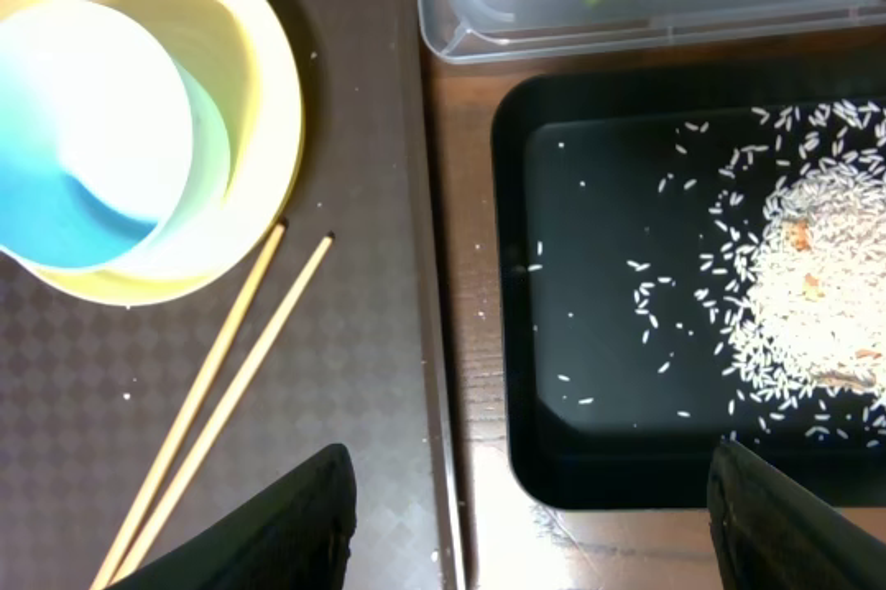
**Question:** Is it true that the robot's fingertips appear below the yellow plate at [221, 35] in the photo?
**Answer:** Yes.

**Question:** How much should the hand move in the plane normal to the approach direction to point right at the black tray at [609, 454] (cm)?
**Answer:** You'd move 4.3 centimeters right and 11.3 centimeters down.

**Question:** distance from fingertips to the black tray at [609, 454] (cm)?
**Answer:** 18.3 centimeters, roughly.

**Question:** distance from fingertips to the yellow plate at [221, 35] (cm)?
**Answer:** 28.9 centimeters, roughly.

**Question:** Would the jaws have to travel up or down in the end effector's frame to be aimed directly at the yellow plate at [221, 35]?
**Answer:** It's up.

